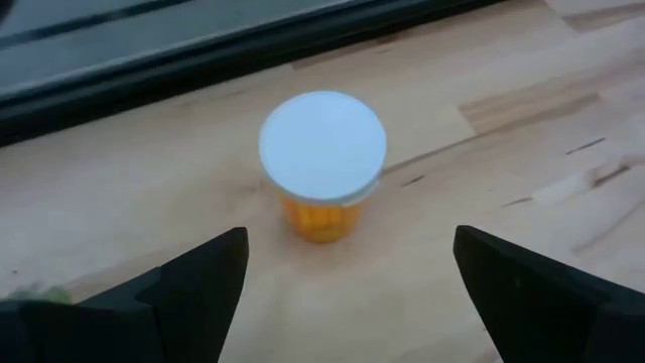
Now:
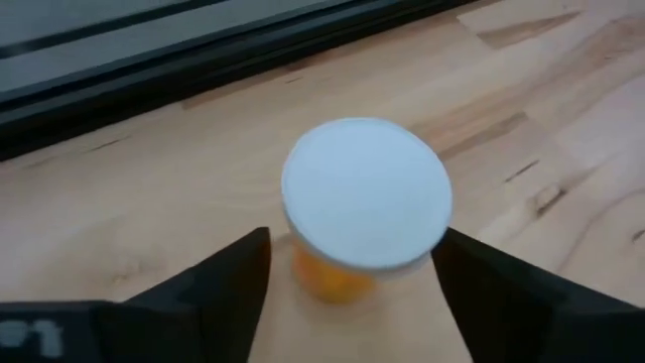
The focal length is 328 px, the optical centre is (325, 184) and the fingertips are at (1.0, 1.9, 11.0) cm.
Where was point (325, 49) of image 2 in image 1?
[413, 26]
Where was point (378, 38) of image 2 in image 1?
[464, 17]
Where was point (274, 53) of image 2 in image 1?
[361, 29]
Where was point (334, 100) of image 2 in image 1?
[418, 71]
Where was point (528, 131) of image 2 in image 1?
[599, 112]
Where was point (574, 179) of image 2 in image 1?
[639, 158]
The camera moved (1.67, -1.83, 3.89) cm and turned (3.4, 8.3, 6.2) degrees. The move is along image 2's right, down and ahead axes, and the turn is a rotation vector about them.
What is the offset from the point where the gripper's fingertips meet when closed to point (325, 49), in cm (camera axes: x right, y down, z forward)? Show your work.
In image 1: (413, 26)
Lens distortion: small
With the camera's turn undone = (413, 26) rotated by (-3.4, -8.3, -6.2) degrees = (347, 47)
Disparity in x = 347 − 325 = 22 px
Pixels from centre = 347 − 325 = 22 px
Depth = (focal length × move right − pixels from centre × move ahead) ÷ disparity = (328 × 1.67 − 22 × 3.89) ÷ 22 = (547.76 − 85.58) ÷ 22 = 462.18 ÷ 22 = 21.0 cm
Right of the camera = (x − centre x) × depth ÷ focal length = (325 − 325) × 21.0 ÷ 328 = 0.0 cm
Down from the camera = (y − centre y) × depth ÷ focal length = (49 − 184) × 21.0 ÷ 328 = -8.6 cm
Offset = (right, down, depth) − fingertips = (0.0, -8.6, 21.0) − (1.0, 1.9, 11.0) = (-1.0, -10.5, 10.0) cm
Would closing now pinch that exact spot? no
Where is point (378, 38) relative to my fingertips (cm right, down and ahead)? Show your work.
In image 1: (464, 17)
Lens distortion: small, but there's too little parallax to triangulate reliably
Depth ≈ 22.0 cm
Right of the camera = (x − centre x) × depth ÷ focal length = (378 − 325) × 22.0 ÷ 328 = 3.6 cm
Down from the camera = (y − centre y) × depth ÷ focal length = (38 − 184) × 22.0 ÷ 328 = -9.8 cm
Offset = (right, down, depth) − fingertips = (3.6, -9.8, 22.0) − (1.0, 1.9, 11.0) = (2.6, -11.7, 11.0) cm
Would closing now pinch that exact spot? no
